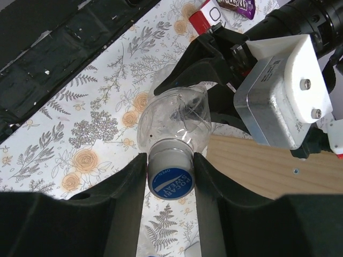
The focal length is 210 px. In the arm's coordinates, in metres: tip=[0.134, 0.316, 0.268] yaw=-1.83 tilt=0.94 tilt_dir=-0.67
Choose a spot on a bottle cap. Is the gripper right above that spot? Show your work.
Bottle cap: pixel (171, 176)
Spot straight below the gripper: (169, 158)
Error right in the picture: about -0.010 m
Error up in the picture: about -0.008 m
Picture right, in the arm's axes = (cos(yaw), sin(yaw)) = (cos(-1.83), sin(-1.83)) = (-0.256, -0.967)
Picture up, in the arm's axes = (-sin(yaw), cos(yaw)) = (0.967, -0.256)
Move = error right * picture right + error up * picture up = -0.010 * (-0.256, -0.967) + (-0.008) * (0.967, -0.256) = (-0.005, 0.012) m
Goal = tip + move = (0.134, 0.316) + (-0.005, 0.012) = (0.129, 0.328) m
Distance to move = sqrt((-0.005)^2 + 0.012^2) = 0.013 m
Lined up (within 0.02 m)? 0.013 < 0.02, so yes
